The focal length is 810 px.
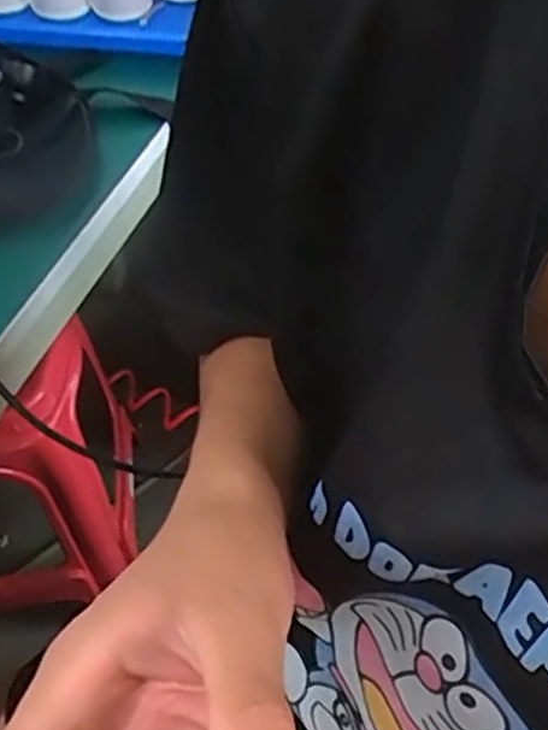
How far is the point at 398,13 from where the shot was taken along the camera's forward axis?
23.4cm

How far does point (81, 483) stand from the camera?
1040 millimetres

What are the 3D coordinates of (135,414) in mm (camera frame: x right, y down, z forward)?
(-218, 80, 1265)

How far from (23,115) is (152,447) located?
0.71 metres

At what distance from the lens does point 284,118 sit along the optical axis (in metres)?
0.27

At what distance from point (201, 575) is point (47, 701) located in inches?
2.19

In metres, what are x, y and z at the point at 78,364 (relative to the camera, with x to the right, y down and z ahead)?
(-0.228, 0.000, 0.945)

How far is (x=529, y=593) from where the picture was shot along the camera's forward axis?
27.3 cm

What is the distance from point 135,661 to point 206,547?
0.156 ft

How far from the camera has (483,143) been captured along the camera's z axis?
22.4 cm

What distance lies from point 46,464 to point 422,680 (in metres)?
0.72

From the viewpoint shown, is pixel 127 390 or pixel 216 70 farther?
pixel 127 390

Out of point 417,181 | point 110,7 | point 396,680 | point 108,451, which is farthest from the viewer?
point 108,451

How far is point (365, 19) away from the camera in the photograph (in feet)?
0.79

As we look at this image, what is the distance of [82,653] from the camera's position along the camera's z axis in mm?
217

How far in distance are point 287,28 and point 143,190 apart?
0.43 metres

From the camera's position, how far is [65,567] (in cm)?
105.9

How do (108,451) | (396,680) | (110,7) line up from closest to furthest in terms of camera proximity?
(396,680) → (110,7) → (108,451)

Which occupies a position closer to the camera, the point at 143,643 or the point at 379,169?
the point at 143,643

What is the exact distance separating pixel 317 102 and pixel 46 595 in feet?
3.20

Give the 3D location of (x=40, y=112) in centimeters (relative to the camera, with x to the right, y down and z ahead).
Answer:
(-18.8, -20.2, 67.0)

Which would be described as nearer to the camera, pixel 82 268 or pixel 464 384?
pixel 464 384

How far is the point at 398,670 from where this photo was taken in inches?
13.83
